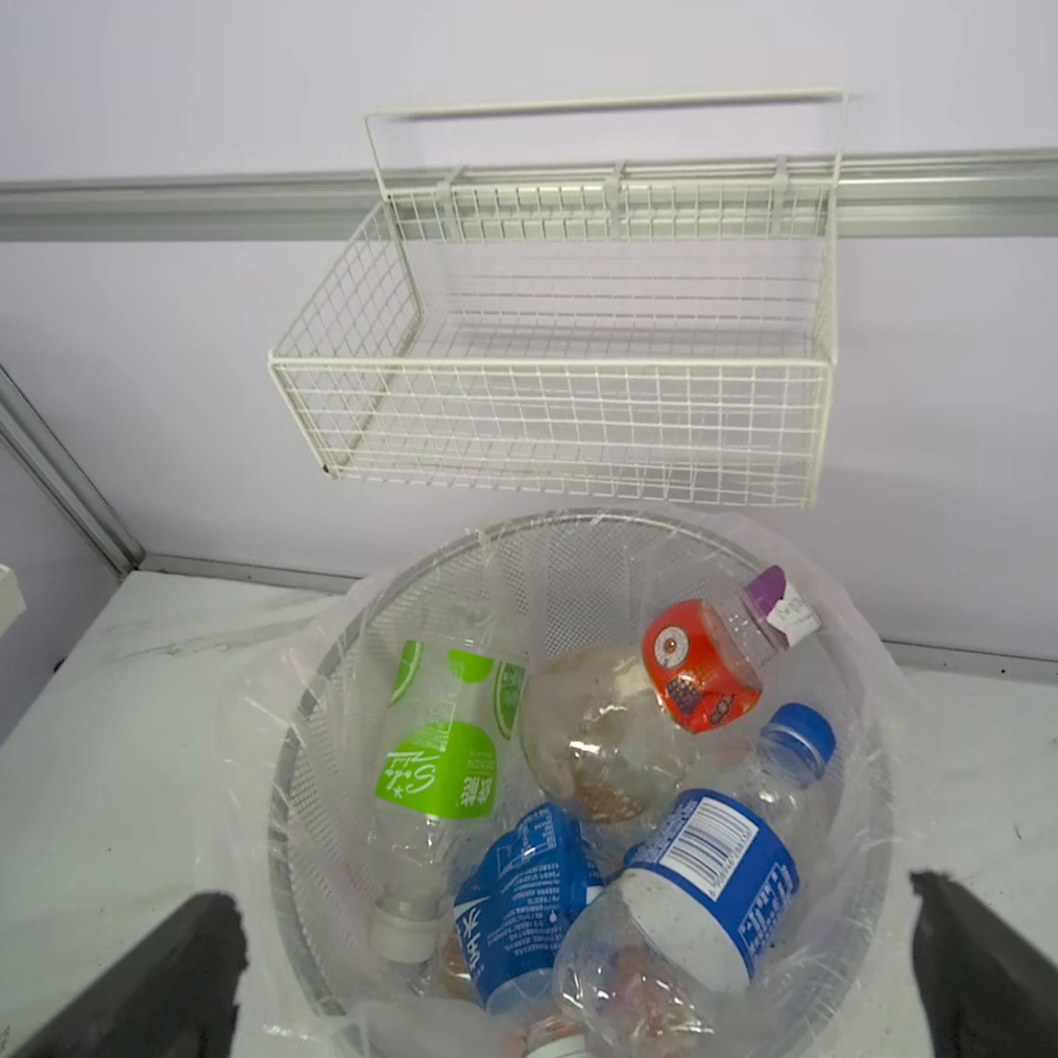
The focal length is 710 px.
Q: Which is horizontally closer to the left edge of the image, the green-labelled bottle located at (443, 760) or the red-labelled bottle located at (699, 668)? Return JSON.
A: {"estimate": "the green-labelled bottle"}
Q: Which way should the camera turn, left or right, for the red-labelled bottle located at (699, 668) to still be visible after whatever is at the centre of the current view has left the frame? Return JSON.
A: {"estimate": "right"}
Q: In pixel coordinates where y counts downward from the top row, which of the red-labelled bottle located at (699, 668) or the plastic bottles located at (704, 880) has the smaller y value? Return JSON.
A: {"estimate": "the red-labelled bottle"}
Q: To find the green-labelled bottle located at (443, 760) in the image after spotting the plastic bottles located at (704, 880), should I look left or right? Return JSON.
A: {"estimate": "left"}
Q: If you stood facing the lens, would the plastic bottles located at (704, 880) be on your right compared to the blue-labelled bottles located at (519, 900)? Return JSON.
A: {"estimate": "no"}
